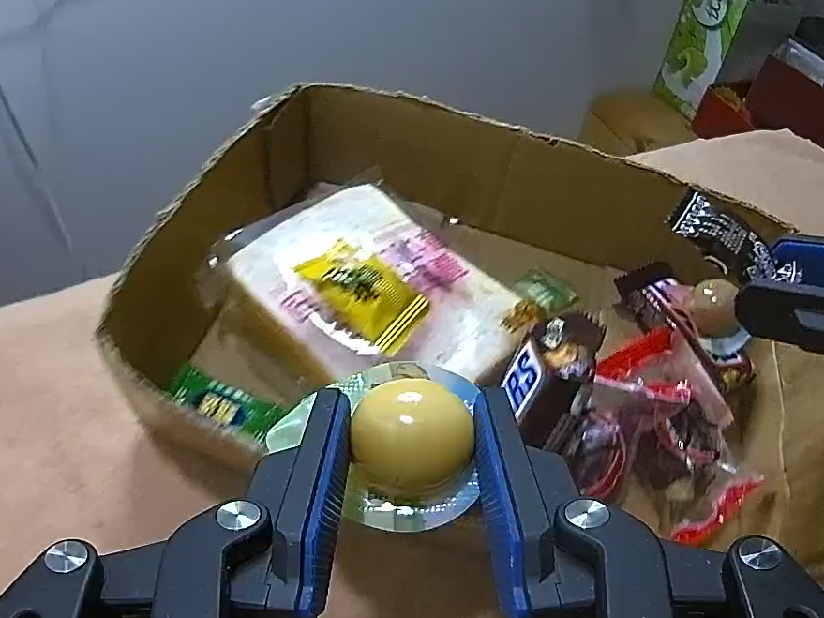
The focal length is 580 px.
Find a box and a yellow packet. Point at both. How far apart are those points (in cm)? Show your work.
Box: at (524, 198), depth ≈ 27.3 cm
Yellow packet: at (357, 282), depth ≈ 18.8 cm
Offset in the image plane ≈ 8.0 cm
Depth offset = 27.3 − 18.8 = 8.5 cm
Distance = √(offset in the image plane² + depth offset²) = √(8.0² + 8.5²) = 11.7 cm
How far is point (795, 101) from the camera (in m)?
0.690
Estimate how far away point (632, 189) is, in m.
0.252
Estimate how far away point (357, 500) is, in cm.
11.6
